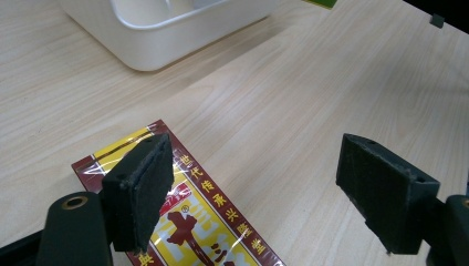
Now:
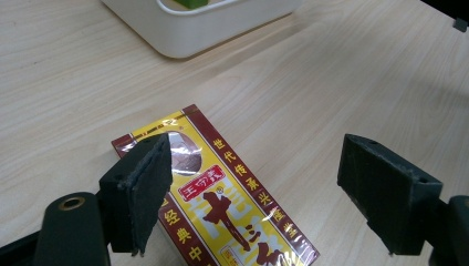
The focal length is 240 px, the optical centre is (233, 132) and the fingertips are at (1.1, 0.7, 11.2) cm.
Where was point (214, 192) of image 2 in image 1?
[179, 211]
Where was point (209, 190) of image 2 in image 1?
[174, 209]
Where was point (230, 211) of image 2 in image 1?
[196, 230]
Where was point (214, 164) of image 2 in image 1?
[179, 182]
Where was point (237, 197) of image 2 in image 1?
[203, 215]
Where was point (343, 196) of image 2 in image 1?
[318, 204]
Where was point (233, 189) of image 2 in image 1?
[199, 207]
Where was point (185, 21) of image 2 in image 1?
[150, 35]
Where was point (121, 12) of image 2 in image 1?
[87, 26]
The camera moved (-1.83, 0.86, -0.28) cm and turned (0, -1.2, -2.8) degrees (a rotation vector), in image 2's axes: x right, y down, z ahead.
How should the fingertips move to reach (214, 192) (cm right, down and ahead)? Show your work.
Match in image 1: (179, 211)
Lens distortion: small
Corrected for the turn = (179, 211) rotated by (0, 1.2, 2.8) degrees = (180, 208)
Parallax in x = 180 - 214 = -34 px
Pixels from centre = 180 - 233 = -53 px
Depth = (focal length * move right - pixels from centre * move ahead) / parallax = (240 * (-1.83) - (-53) * (-0.28)) / (-34) = (-439.2 - 14.84) / (-34) = -454.04 / (-34) = 13.4 cm
Right of the camera = (x - centre x) * depth / focal length = (214 - 233) * 13.4 / 240 = -1.1 cm
Down from the camera = (y - centre y) * depth / focal length = (192 - 132) * 13.4 / 240 = 3.4 cm
Offset = (right, down, depth) - fingertips = (-1.1, 3.4, 13.4) - (1.1, 0.7, 11.2) = (-2.2, 2.7, 2.2) cm
Between the fingers? no
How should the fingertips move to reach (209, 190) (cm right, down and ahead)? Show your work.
Match in image 1: (174, 209)
Lens distortion: small
Corrected for the turn = (174, 209) rotated by (0, 1.2, 2.8) degrees = (176, 206)
Parallax in x = 176 - 209 = -33 px
Pixels from centre = 176 - 233 = -57 px
Depth = (focal length * move right - pixels from centre * move ahead) / parallax = (240 * (-1.83) - (-57) * (-0.28)) / (-33) = (-439.2 - 15.96) / (-33) = -455.16 / (-33) = 13.8 cm
Right of the camera = (x - centre x) * depth / focal length = (209 - 233) * 13.8 / 240 = -1.4 cm
Down from the camera = (y - centre y) * depth / focal length = (190 - 132) * 13.8 / 240 = 3.3 cm
Offset = (right, down, depth) - fingertips = (-1.4, 3.3, 13.8) - (1.1, 0.7, 11.2) = (-2.5, 2.6, 2.6) cm
Between the fingers? no
